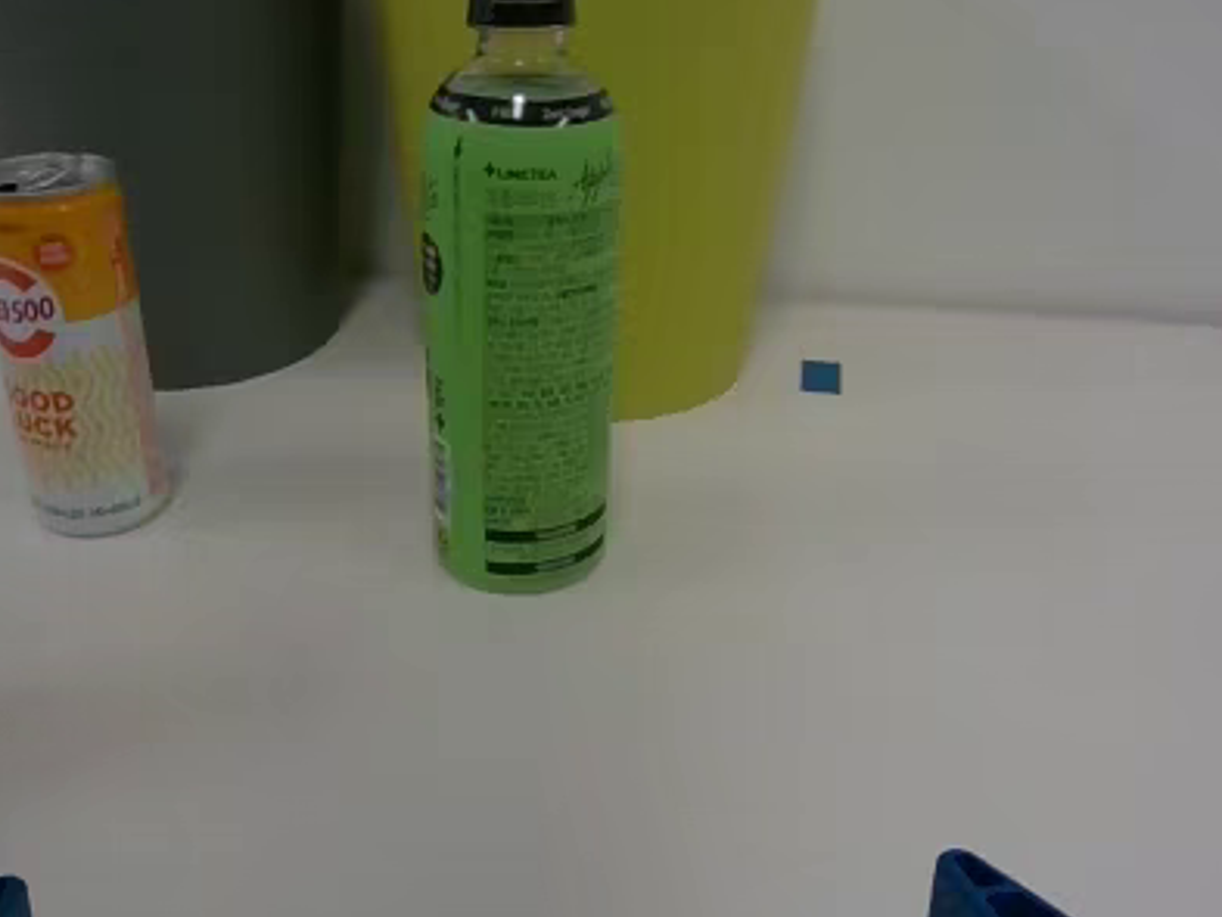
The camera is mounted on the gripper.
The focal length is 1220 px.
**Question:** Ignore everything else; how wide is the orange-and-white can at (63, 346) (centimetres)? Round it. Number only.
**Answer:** 5

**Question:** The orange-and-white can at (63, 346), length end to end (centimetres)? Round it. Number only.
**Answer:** 14

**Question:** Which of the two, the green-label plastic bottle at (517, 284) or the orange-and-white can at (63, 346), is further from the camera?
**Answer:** orange-and-white can

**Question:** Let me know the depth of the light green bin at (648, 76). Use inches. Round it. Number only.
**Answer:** 18

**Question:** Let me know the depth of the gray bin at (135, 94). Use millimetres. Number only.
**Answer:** 502

